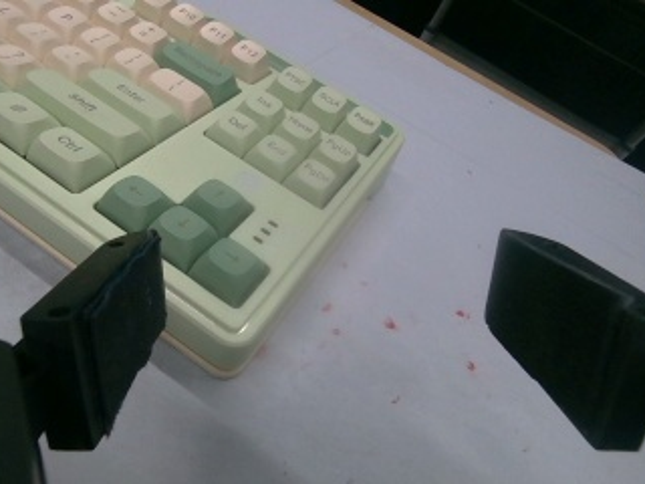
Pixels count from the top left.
camera range to point (x=629, y=307):
7.0cm.
distance camera to point (x=123, y=283):
7.3cm.
point (x=571, y=122) distance from lens:
150.5cm.
d(point (x=49, y=176), point (x=146, y=107)):
4.5cm.
